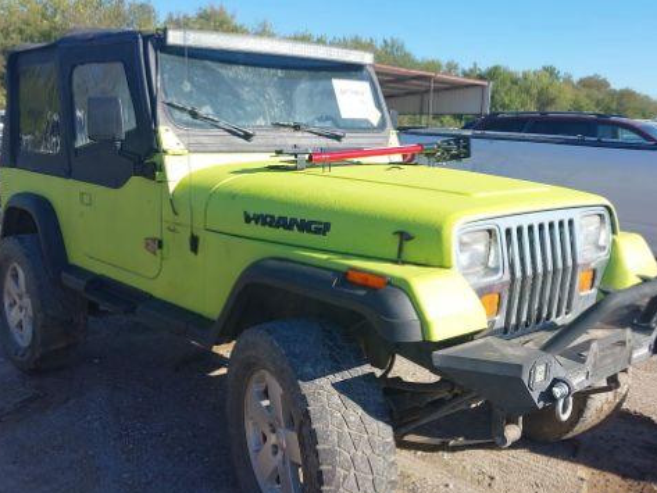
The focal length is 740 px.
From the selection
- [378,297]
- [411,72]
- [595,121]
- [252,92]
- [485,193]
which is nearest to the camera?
[378,297]

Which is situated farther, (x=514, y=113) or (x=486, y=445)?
(x=514, y=113)

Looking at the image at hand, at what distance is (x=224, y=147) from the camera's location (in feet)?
12.5

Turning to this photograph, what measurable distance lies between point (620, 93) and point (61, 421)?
168ft

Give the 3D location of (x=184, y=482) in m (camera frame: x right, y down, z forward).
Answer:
(-0.70, 1.15, 3.56)

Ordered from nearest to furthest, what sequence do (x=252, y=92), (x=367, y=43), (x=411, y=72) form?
(x=252, y=92) < (x=411, y=72) < (x=367, y=43)

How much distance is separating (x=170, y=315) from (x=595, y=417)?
7.28 feet

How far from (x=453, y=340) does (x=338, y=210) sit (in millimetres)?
699

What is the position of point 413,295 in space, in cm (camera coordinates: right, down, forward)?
(29, 17, 254)

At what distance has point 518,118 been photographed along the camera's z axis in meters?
11.0

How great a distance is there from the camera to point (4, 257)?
4992 millimetres

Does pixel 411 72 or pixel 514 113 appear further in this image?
pixel 411 72

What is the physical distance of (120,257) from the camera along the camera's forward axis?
4.15 metres

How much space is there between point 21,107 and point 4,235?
2.99ft

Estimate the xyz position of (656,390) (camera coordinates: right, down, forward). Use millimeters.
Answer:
(2129, 940, 4845)

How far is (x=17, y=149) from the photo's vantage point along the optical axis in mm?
5228

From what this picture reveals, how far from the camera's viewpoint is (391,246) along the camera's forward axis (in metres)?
2.81

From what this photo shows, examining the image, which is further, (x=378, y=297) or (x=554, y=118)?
(x=554, y=118)

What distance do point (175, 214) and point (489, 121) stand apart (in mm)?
8354

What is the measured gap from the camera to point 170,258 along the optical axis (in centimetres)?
375

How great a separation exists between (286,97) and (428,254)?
1745mm

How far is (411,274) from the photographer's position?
2632 mm

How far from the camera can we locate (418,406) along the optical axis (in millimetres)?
3205
